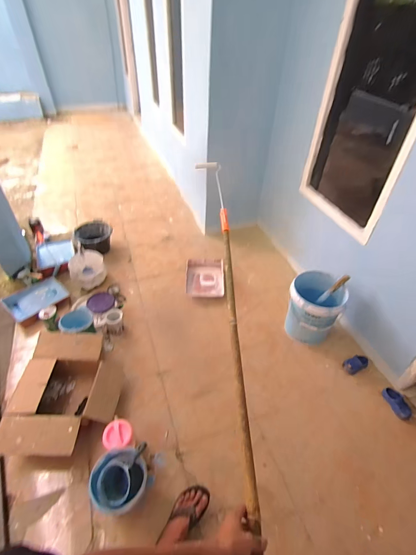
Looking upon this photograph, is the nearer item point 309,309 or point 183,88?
point 309,309

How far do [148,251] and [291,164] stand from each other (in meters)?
1.433

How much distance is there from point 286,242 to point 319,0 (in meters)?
1.624

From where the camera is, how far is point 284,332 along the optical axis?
1.940m

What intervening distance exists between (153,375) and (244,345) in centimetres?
55.6

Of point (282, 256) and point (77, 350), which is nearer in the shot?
point (77, 350)

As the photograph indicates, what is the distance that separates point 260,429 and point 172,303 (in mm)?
1002

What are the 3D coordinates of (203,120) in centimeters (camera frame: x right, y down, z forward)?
(-3.6, -126.1, 238.1)

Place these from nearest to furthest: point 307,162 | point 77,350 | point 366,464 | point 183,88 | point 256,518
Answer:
point 256,518, point 366,464, point 77,350, point 307,162, point 183,88

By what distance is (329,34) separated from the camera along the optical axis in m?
1.954

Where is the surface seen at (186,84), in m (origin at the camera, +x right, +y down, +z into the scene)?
(-0.176, -1.592, 2.449)

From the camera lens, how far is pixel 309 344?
1.881 metres

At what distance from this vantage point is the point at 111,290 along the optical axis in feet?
7.140

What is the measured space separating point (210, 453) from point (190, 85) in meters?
2.631

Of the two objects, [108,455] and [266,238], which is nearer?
[108,455]

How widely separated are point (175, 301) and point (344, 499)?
1.416 meters

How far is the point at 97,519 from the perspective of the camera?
3.888ft

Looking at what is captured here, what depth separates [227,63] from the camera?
6.580ft

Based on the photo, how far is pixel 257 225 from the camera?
276.7 cm

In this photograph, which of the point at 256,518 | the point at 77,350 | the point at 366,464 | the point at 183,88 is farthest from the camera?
the point at 183,88

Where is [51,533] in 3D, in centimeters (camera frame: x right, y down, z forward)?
(-61.4, 100.4, 116.2)

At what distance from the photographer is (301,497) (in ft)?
4.215

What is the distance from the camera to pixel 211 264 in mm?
2349
